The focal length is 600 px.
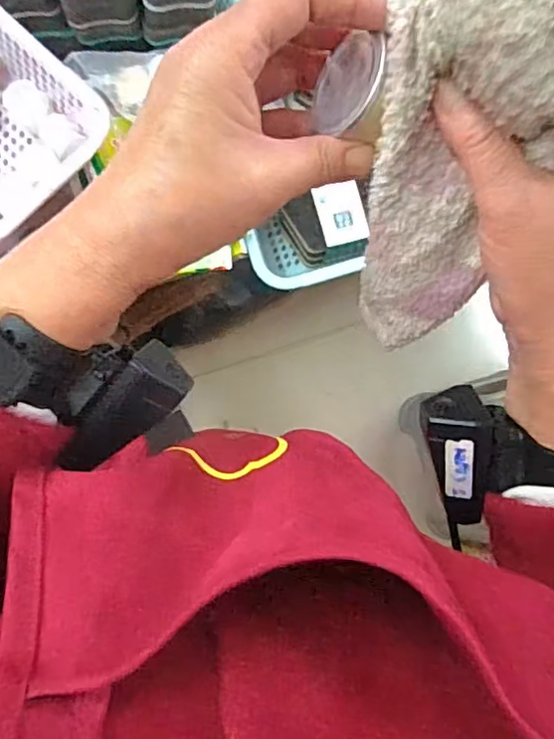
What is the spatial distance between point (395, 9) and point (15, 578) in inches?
9.27

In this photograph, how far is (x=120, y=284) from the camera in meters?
0.23

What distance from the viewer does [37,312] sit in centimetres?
22.8

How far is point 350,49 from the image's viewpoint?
9.63 inches

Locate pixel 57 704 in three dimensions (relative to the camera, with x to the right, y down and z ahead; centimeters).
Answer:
(-5.8, 8.8, 15.4)

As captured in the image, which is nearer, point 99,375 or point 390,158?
point 390,158

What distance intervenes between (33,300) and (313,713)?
17.3 centimetres

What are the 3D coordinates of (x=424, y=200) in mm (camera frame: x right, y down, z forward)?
(62, -71, 253)

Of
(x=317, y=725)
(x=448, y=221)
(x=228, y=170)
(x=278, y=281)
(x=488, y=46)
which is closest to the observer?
(x=317, y=725)

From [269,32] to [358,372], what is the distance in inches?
38.84

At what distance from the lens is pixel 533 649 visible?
0.21 m

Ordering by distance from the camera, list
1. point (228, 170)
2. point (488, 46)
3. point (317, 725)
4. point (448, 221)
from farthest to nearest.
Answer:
point (448, 221), point (228, 170), point (488, 46), point (317, 725)

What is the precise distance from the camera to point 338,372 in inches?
47.06

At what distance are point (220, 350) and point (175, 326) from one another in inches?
8.99

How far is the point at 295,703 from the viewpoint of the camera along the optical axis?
175 millimetres

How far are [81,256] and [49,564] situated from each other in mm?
111

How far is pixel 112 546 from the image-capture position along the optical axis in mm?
210

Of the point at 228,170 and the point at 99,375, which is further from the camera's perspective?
the point at 99,375

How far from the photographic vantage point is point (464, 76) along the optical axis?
8.42 inches

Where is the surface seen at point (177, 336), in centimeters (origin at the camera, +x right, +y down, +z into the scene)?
(-17.4, -5.6, 103.7)

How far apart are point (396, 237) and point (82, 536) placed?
180 mm

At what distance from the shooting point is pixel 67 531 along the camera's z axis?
0.21 meters

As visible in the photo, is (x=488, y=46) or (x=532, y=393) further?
(x=532, y=393)
